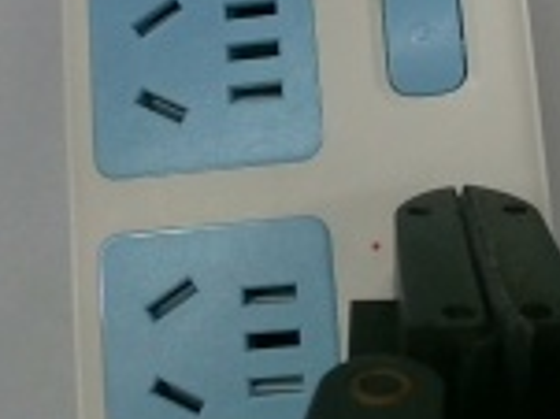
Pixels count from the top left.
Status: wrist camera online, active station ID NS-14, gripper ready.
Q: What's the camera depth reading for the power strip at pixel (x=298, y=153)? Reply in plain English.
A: From the lens, the power strip at pixel (x=298, y=153) is about 117 mm away.
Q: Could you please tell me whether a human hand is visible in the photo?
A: No, there isn't.
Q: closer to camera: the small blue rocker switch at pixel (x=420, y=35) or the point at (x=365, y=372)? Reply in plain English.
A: Checking the small blue rocker switch at pixel (x=420, y=35) against the point at (x=365, y=372), the one with less depth is the point at (x=365, y=372).
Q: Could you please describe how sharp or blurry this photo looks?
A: Somewhat soft and blurry
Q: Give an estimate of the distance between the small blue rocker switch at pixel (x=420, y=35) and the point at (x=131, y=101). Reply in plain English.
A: A straight line from the small blue rocker switch at pixel (x=420, y=35) to the point at (x=131, y=101) would be 44 mm long.
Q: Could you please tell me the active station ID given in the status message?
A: The active station ID is NS-14.
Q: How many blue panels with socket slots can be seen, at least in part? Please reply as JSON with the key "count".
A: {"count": 2}
